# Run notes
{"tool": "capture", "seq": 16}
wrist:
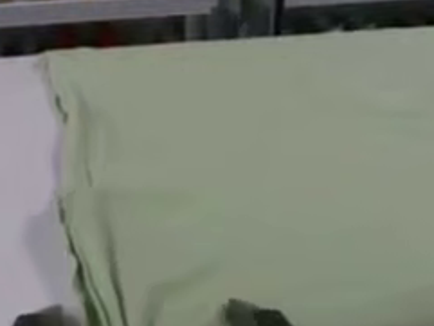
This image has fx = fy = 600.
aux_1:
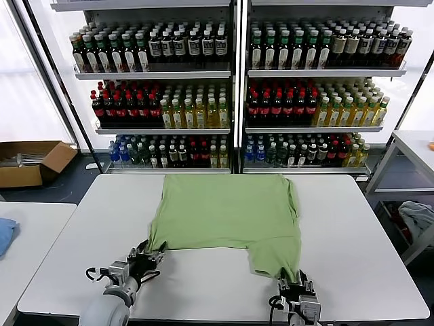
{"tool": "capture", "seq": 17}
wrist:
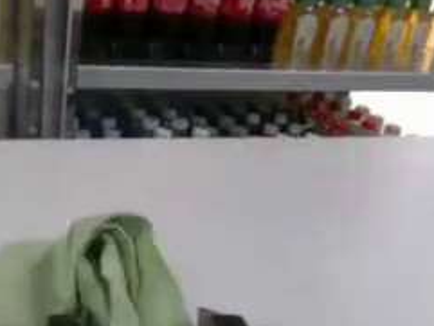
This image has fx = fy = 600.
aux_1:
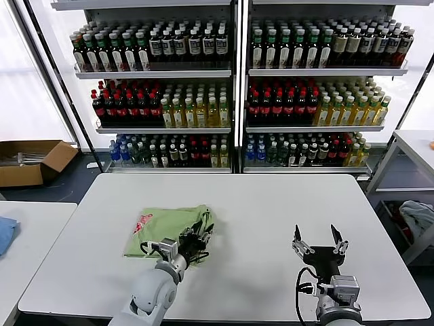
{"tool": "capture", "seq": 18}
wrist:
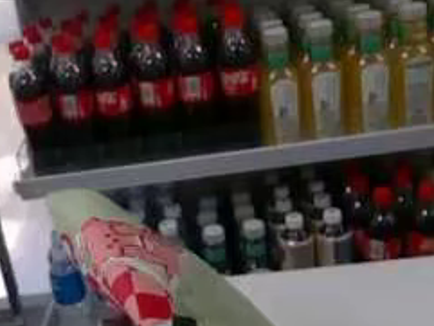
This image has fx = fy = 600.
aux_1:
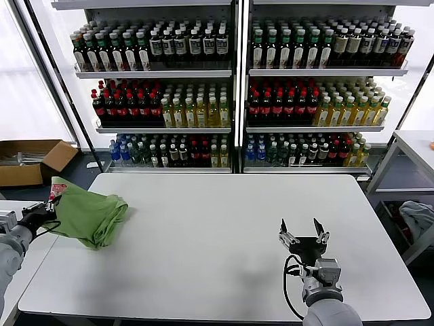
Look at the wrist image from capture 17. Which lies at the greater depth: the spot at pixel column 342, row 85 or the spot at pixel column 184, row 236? The spot at pixel column 342, row 85.
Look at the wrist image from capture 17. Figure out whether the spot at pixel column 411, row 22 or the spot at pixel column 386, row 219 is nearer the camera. The spot at pixel column 386, row 219.
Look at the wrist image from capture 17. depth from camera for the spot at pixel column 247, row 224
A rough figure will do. 420 millimetres.
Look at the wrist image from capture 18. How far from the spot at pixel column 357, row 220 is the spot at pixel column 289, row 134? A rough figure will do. 214 millimetres.
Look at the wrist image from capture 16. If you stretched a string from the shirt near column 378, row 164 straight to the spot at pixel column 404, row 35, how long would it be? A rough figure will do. 250 millimetres.
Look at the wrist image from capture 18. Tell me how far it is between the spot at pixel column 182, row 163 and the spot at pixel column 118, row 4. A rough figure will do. 437 millimetres.
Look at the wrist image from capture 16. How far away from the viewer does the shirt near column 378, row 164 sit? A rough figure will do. 373 millimetres.
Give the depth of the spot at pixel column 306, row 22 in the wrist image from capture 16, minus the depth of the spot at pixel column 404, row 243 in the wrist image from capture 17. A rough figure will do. 922 millimetres.
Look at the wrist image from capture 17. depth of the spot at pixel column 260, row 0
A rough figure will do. 1157 millimetres.
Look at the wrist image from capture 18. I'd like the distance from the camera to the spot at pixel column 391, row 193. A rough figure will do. 1146 millimetres.
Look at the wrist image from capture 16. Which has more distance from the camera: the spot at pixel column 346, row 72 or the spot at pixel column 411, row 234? The spot at pixel column 346, row 72.
